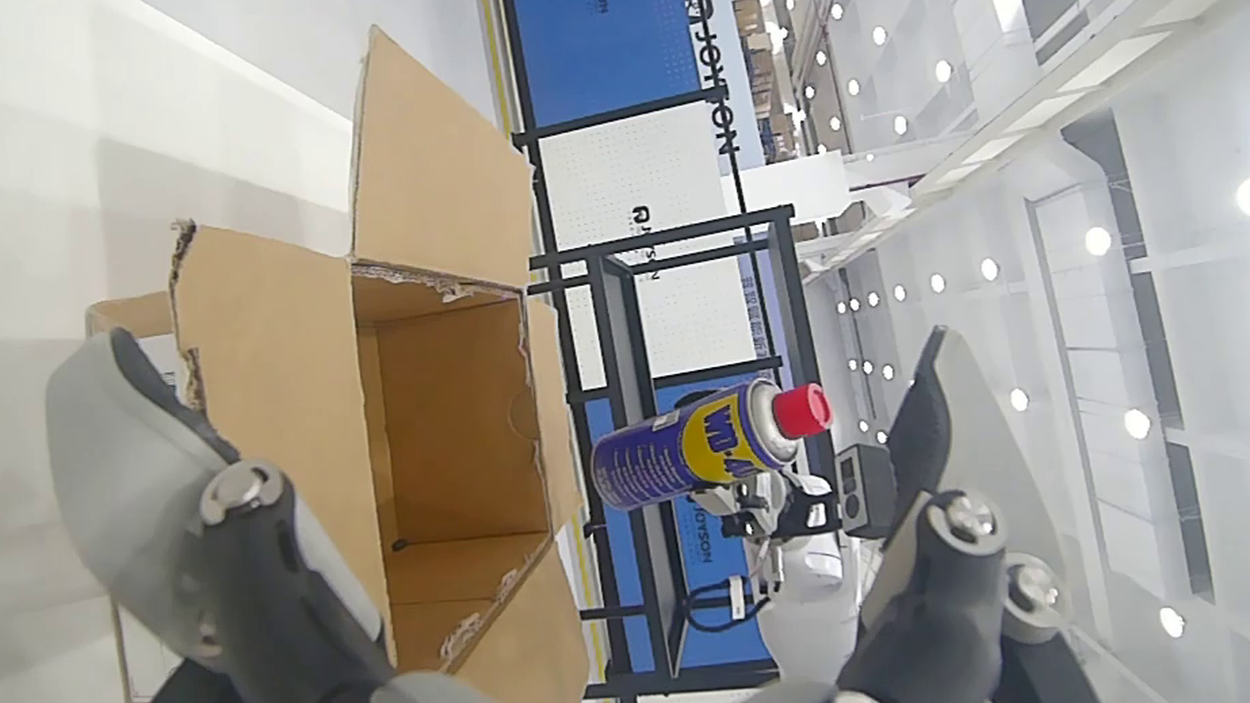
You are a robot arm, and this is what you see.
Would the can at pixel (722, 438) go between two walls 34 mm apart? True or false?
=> False
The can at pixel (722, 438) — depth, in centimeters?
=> 45.1 cm or so.
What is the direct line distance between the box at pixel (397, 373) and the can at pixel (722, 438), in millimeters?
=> Close to 336 mm.
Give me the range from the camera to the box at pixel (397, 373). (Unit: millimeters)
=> Close to 627 mm.
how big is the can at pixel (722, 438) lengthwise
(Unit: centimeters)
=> 18.9 cm, roughly.
